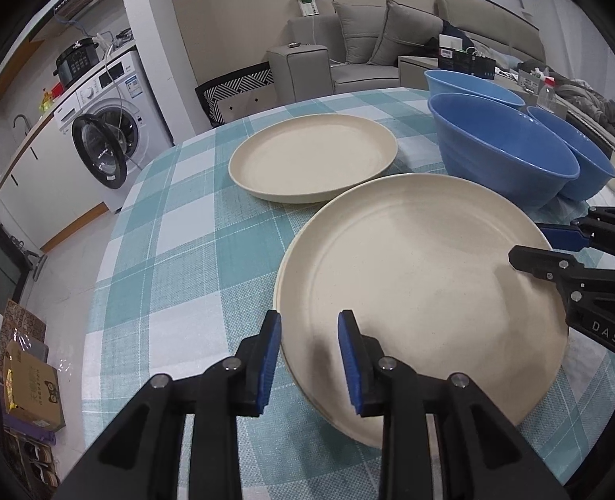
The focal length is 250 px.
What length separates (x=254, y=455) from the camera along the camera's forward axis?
10.8cm

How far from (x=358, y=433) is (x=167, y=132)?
1.45m

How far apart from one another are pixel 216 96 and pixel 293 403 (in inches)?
72.05

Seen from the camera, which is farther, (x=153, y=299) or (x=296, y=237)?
(x=153, y=299)

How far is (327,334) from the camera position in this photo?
0.14 meters

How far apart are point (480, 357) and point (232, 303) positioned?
0.596 ft

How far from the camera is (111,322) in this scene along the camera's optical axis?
0.601 feet

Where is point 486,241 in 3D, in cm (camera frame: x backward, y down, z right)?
(-15.5, -0.7, 14.2)

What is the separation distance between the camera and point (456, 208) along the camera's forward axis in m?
0.17

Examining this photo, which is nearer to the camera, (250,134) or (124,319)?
(124,319)

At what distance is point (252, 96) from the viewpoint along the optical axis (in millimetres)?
1474

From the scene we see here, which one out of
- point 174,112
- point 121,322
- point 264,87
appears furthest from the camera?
point 264,87

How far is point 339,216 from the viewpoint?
187 millimetres

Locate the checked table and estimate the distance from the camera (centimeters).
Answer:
(184, 245), 23.3 centimeters

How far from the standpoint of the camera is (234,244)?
22.0cm

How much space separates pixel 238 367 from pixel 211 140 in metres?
0.44

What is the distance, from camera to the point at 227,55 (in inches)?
47.23

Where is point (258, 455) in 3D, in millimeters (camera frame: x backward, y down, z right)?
(-107, 125, -31)
